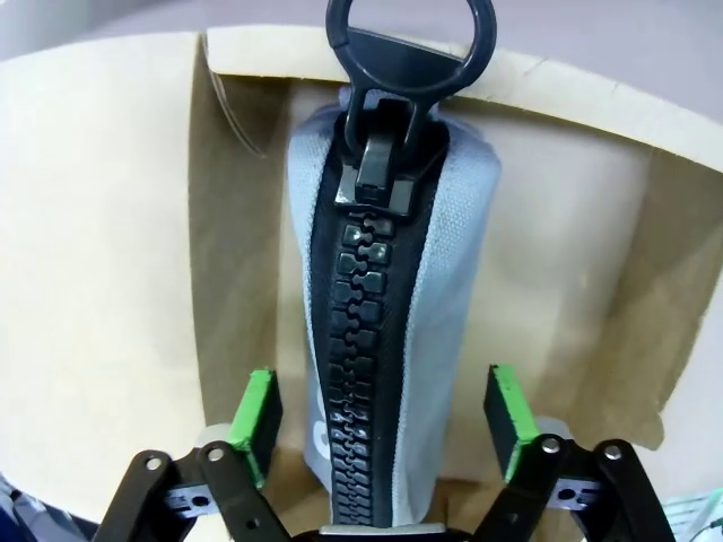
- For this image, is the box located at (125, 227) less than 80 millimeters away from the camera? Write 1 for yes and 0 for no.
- 0
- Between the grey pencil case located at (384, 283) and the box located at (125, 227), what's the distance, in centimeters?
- Approximately 9.1 centimeters.
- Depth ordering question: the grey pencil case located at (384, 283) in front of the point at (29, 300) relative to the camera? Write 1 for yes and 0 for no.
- 1
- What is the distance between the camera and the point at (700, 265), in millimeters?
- Approximately 119 millimeters.
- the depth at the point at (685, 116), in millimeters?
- 87 millimeters, roughly.
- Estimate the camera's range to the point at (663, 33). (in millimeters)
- Roughly 142 millimeters from the viewpoint.
